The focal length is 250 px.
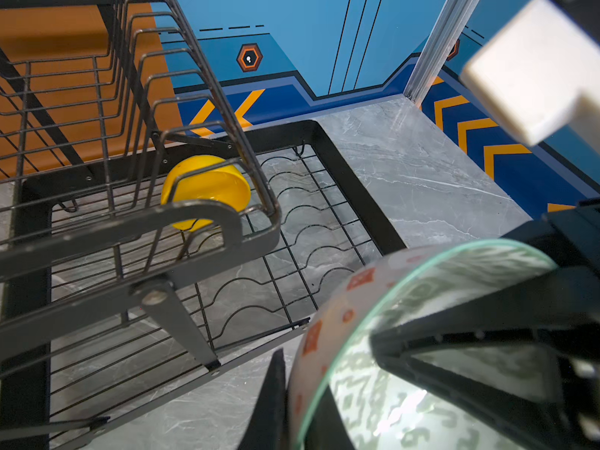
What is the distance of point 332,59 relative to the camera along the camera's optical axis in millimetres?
510

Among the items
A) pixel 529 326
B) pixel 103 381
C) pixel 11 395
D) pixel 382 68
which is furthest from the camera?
pixel 382 68

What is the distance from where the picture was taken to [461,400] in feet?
0.34

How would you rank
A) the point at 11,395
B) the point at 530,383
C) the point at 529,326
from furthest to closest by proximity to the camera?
1. the point at 11,395
2. the point at 530,383
3. the point at 529,326

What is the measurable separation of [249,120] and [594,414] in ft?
1.81

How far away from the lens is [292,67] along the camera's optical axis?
483 mm

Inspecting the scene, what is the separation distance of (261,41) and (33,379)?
49.8 centimetres

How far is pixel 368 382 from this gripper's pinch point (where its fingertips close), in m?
0.05

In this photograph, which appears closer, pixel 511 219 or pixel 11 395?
pixel 11 395

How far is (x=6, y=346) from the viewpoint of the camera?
0.252 ft

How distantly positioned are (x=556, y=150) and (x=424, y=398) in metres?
0.59

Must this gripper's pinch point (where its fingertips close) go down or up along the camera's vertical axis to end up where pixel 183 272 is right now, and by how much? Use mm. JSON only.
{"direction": "up", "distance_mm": 33}

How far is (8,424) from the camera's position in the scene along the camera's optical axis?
19.8cm

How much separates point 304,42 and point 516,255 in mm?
497

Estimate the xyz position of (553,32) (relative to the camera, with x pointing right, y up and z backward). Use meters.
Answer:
(0.065, 0.046, -0.065)

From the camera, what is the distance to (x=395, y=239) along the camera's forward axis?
334 millimetres

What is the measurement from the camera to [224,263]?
0.10 m

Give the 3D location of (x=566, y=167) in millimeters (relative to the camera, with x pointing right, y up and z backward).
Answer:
(495, 99, -475)

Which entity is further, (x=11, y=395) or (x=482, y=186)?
(x=482, y=186)

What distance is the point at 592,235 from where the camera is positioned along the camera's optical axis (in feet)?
0.31

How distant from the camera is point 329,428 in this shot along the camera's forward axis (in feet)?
0.20

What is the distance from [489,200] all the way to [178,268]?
58.3cm

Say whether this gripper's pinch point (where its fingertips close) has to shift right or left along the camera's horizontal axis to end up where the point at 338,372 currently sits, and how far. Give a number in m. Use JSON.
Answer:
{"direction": "right", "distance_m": 0.020}

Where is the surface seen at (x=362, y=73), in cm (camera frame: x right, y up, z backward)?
(14.4, 32.6, -57.6)

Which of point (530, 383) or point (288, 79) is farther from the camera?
point (288, 79)

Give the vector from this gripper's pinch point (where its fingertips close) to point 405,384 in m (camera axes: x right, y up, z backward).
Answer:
(0.054, -0.024, -0.031)

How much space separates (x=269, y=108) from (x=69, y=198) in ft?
1.22
